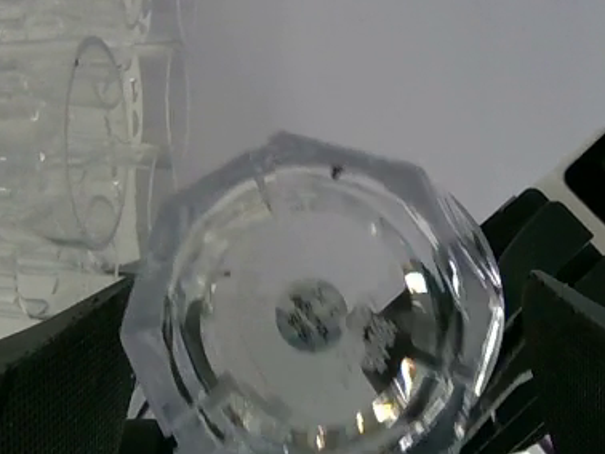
* **point (192, 234) depth value:** 12 cm
* **point (565, 27) camera distance:** 74 cm
* **point (565, 171) vs point (370, 427) farther:** point (565, 171)
* **viewer distance to point (85, 365):** 11 cm
* **sensor-to-point (359, 355) distance:** 13 cm
* **line length point (85, 365) to point (359, 355):** 5 cm
